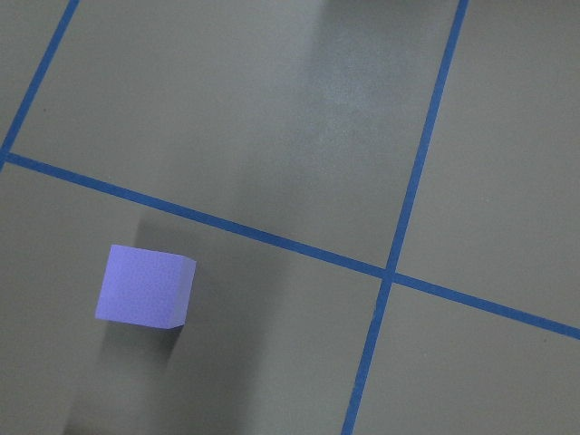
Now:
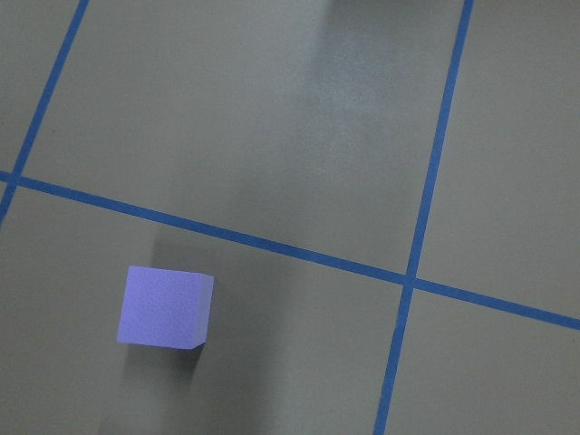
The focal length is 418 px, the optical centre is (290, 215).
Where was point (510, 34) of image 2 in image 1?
[501, 40]
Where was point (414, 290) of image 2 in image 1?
[393, 284]
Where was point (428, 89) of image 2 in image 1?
[417, 88]
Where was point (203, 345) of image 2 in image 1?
[182, 327]
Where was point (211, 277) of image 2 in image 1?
[193, 261]
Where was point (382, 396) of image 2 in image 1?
[356, 386]
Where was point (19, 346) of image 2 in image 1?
out of view
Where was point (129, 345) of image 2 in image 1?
[107, 323]
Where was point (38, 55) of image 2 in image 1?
[34, 34]
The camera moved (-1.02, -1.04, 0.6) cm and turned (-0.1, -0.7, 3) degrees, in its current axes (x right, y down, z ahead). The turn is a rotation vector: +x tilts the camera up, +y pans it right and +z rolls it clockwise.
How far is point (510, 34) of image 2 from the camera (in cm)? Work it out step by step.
Same point in image 1: (501, 40)
Lens distortion: small
With the camera's turn undone = (501, 40) rotated by (0.1, 0.7, -3) degrees = (498, 27)
Disparity in x = 498 - 510 = -12 px
Pixels from centre = 498 - 290 = 208 px
Depth = (focal length · move right - pixels from centre · move ahead) / disparity = (418 · (-1.02) - 208 · 0.6) / (-12) = (-426.36 - 124.8) / (-12) = -551.16 / (-12) = 45.9 cm
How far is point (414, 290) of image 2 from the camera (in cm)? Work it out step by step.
Same point in image 1: (393, 284)
Lens distortion: small
With the camera's turn undone = (393, 284) rotated by (0.1, 0.7, -3) degrees = (402, 278)
Disparity in x = 402 - 414 = -12 px
Pixels from centre = 402 - 290 = 112 px
Depth = (focal length · move right - pixels from centre · move ahead) / disparity = (418 · (-1.02) - 112 · 0.6) / (-12) = (-426.36 - 67.2) / (-12) = -493.56 / (-12) = 41.1 cm
